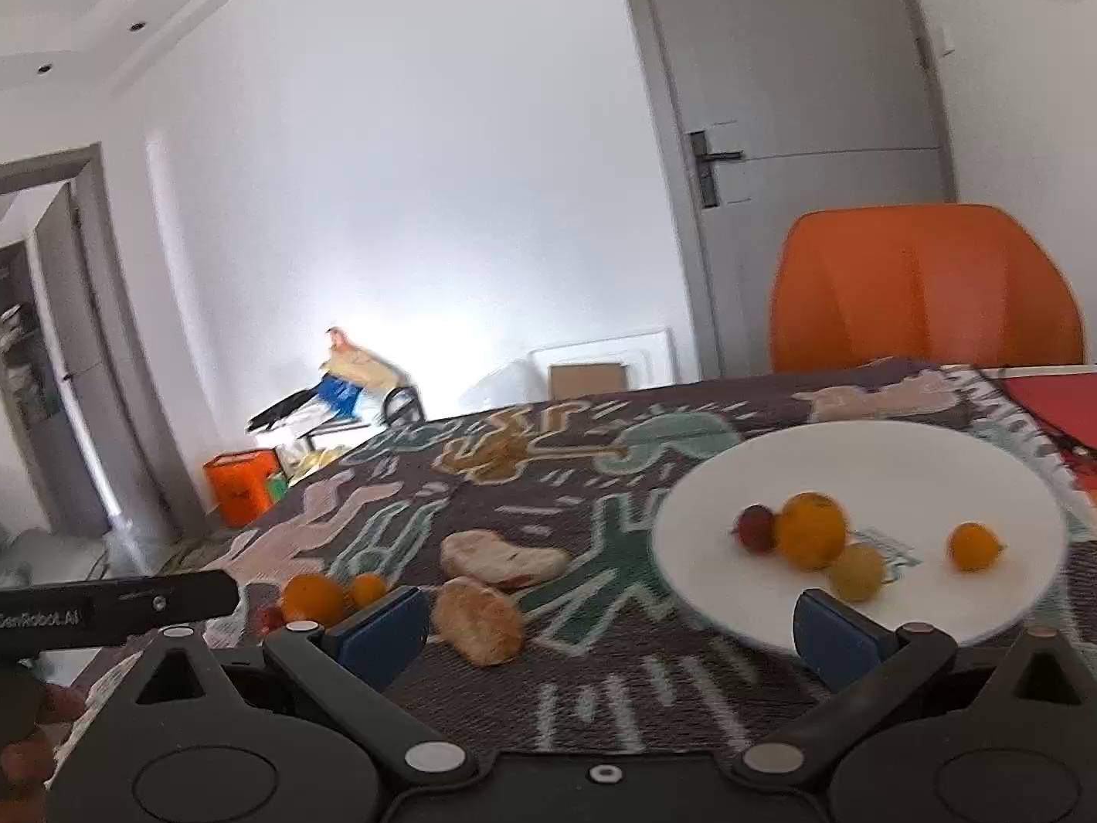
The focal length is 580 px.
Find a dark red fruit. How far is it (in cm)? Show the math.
Pixel: (755, 527)
Endpoints: (755, 505), (755, 552)
Apparent size = 552 - 505 = 47 px
Actual size ≈ 2.4 cm
Distance from the camera = focal length * actual size / apparent size = 580 * 2.4 / 47 = 29.6 cm
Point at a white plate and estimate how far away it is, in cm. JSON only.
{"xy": [905, 481], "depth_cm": 30.1}
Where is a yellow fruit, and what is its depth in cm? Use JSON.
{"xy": [811, 527], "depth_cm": 26.2}
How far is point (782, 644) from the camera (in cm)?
19.2
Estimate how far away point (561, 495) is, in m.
0.412
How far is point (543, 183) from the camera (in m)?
1.639
